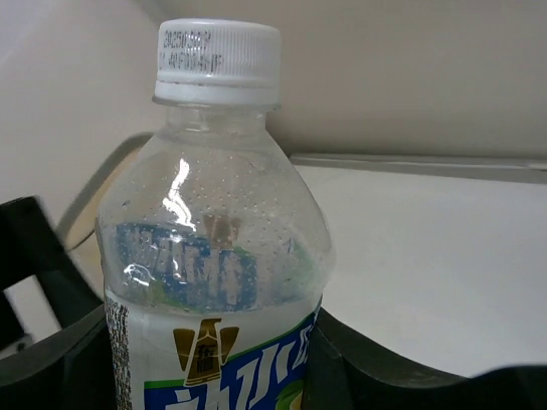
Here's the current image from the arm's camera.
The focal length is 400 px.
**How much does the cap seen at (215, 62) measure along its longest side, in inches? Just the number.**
1.1

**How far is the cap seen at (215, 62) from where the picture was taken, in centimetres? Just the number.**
8.6

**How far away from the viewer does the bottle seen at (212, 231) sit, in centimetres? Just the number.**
9.1

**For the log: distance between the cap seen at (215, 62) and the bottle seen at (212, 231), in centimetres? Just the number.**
3.7

